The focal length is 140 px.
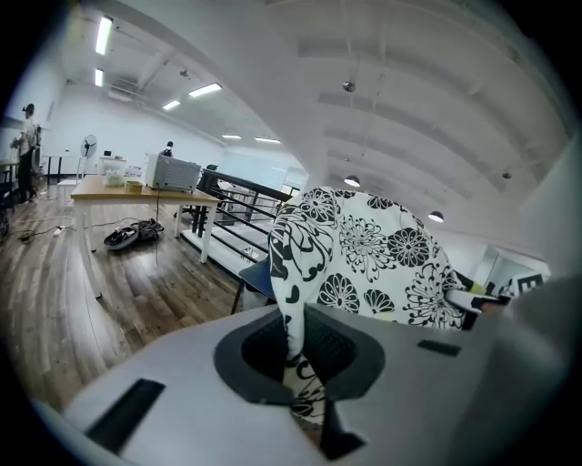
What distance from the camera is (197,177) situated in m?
1.130

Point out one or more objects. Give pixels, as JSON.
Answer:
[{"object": "cushion", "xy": [364, 258]}]

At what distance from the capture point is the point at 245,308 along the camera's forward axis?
3.594 ft
